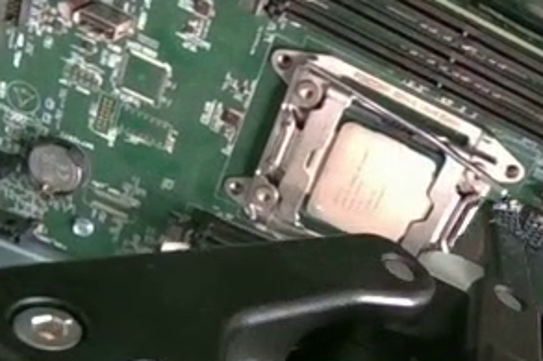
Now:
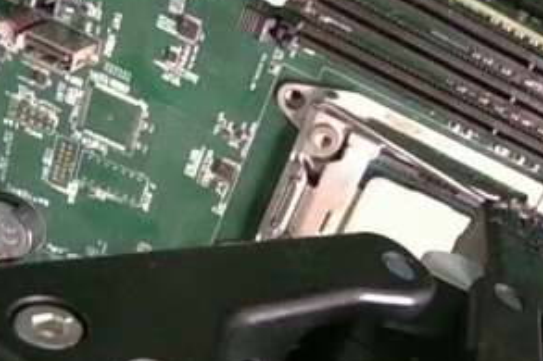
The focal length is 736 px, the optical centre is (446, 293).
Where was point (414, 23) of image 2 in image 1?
[374, 1]
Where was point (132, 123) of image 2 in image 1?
[159, 81]
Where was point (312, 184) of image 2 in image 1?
[299, 128]
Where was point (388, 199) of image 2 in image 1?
[358, 140]
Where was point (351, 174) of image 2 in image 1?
[329, 120]
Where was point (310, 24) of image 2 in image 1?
[295, 3]
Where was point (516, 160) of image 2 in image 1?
[458, 108]
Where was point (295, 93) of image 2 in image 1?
[285, 57]
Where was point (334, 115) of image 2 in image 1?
[315, 74]
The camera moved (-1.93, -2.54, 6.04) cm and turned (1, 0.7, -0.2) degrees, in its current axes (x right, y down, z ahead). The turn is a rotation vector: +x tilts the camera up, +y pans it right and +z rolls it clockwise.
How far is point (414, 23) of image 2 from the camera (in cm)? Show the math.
In image 1: (374, 1)
Lens distortion: small
With the camera's turn undone = (374, 1) rotated by (-1, -0.7, 0.2) degrees = (366, 15)
Shift in x = 366 − 414 = -48 px
Pixels from centre = 366 − 446 = -80 px
Depth = (focal length × move right − pixels from centre × move ahead) ÷ shift = (736 × (-1.93) − (-80) × 6.04) ÷ (-48) = (-1420.48 − (-483.2)) ÷ (-48) = -937.28 ÷ (-48) = 19.5 cm
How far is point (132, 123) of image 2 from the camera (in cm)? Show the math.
In image 1: (159, 81)
Lens distortion: small
With the camera's turn undone = (159, 81) rotated by (-1, -0.7, 0.2) degrees = (151, 93)
Shift in y = 93 − 123 = -30 px
Pixels from centre = 93 − 293 = -200 px
Depth = (focal length × move down − pixels from centre × move ahead) ÷ shift = (736 × (-2.54) − (-200) × 6.04) ÷ (-30) = (-1869.44 − (-1208)) ÷ (-30) = -661.44 ÷ (-30) = 22.0 cm
